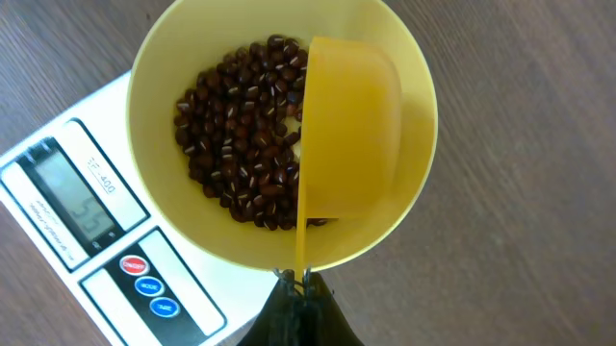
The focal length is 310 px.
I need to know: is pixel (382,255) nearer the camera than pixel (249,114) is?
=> No
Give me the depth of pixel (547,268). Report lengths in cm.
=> About 22.4 cm
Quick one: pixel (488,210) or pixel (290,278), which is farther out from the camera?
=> Pixel (488,210)
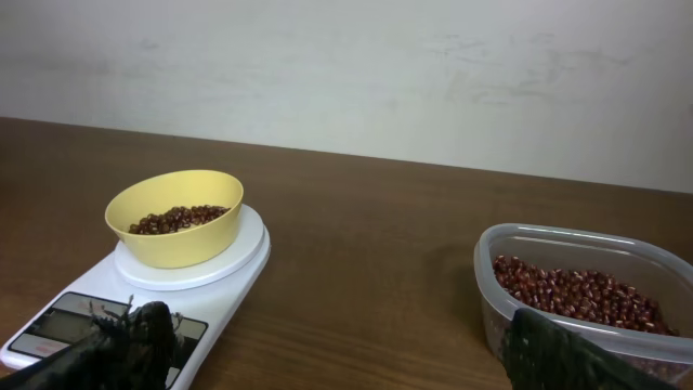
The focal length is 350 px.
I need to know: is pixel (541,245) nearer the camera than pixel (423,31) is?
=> Yes
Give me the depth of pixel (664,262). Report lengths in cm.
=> About 27.6 cm
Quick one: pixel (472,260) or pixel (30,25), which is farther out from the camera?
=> Pixel (30,25)
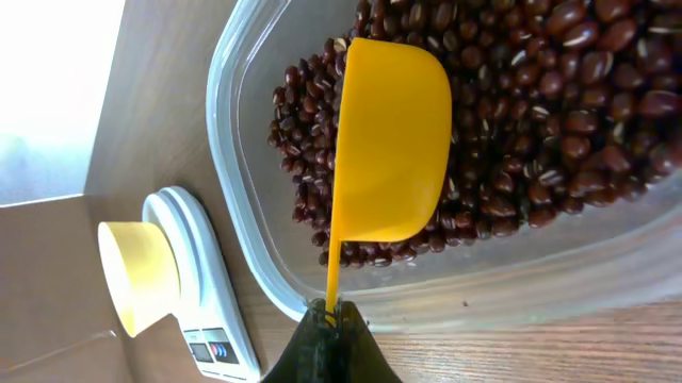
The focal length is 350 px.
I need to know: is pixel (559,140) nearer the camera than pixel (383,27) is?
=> Yes
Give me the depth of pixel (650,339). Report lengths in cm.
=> About 11.4 cm
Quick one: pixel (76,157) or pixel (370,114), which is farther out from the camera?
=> Pixel (76,157)
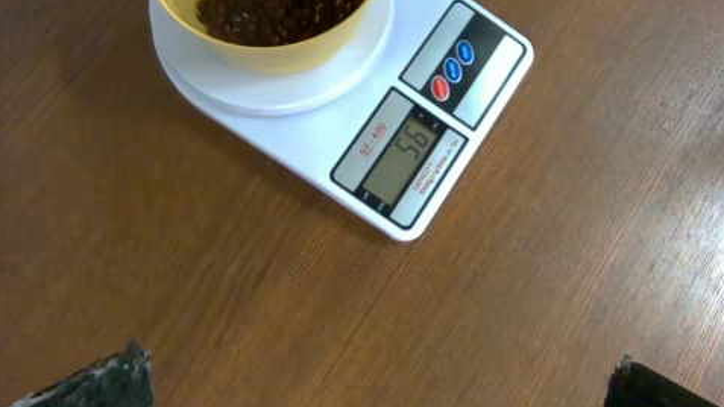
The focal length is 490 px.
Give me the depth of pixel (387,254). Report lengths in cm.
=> About 29.3 cm
